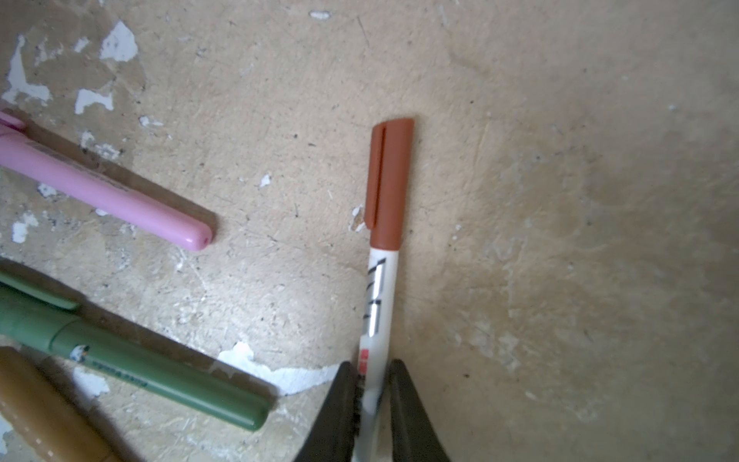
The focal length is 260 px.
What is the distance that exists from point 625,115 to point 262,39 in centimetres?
13.1

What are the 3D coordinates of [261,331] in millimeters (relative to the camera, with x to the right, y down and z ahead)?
(-41, 36, 101)

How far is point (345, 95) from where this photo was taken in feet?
0.311

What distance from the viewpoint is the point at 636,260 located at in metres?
0.091

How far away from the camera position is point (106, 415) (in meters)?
0.106

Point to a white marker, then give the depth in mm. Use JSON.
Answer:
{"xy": [375, 313], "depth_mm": 88}

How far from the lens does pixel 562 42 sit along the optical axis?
3.53 inches

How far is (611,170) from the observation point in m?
0.091

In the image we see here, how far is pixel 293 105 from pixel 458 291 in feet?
0.290

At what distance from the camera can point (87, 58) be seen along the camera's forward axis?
100mm

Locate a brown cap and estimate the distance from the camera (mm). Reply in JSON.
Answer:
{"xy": [390, 181], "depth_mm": 87}

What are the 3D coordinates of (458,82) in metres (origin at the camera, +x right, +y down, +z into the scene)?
(0.032, -0.049, 0.092)

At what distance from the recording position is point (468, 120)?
93 millimetres

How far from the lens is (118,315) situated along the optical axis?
0.341 feet

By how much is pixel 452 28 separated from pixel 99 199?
137 millimetres

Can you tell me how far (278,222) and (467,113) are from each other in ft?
0.258
